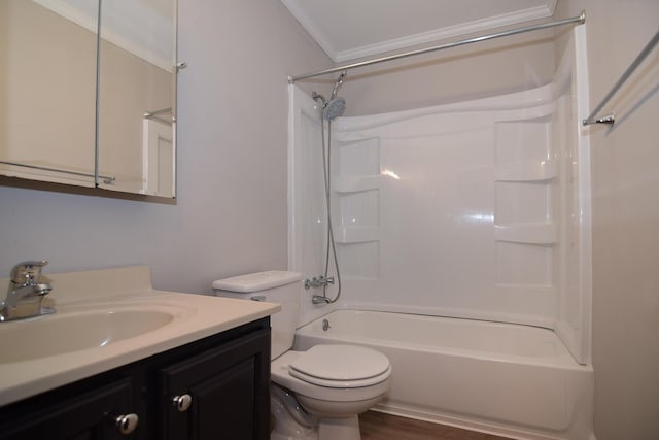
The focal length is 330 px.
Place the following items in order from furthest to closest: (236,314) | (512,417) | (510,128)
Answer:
(510,128) → (512,417) → (236,314)

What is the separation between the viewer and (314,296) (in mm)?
2297

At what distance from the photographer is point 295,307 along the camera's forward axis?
5.42 feet

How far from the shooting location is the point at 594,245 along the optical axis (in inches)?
59.4

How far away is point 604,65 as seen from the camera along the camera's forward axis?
1.34 meters

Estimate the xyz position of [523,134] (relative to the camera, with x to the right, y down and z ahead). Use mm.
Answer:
(1303, -574, 2221)

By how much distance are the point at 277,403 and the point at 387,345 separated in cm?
63

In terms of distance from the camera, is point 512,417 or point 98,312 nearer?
point 98,312

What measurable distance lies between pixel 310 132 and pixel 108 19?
1415 mm

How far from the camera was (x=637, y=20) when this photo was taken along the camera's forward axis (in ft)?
3.29

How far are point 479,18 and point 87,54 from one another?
7.76ft

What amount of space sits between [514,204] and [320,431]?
5.97 feet

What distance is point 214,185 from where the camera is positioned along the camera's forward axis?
149cm

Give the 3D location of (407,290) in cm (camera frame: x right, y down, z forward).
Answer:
(58, 52, 246)

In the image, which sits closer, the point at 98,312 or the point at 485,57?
the point at 98,312

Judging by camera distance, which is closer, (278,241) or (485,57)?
(278,241)

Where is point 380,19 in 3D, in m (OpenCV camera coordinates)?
(0.35, -1.38, 2.27)

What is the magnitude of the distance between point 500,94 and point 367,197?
1189mm

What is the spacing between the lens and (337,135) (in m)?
2.71

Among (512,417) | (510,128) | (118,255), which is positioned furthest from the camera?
(510,128)

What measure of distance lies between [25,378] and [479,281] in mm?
2342

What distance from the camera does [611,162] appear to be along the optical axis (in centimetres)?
130

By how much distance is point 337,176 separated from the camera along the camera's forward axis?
8.91 feet
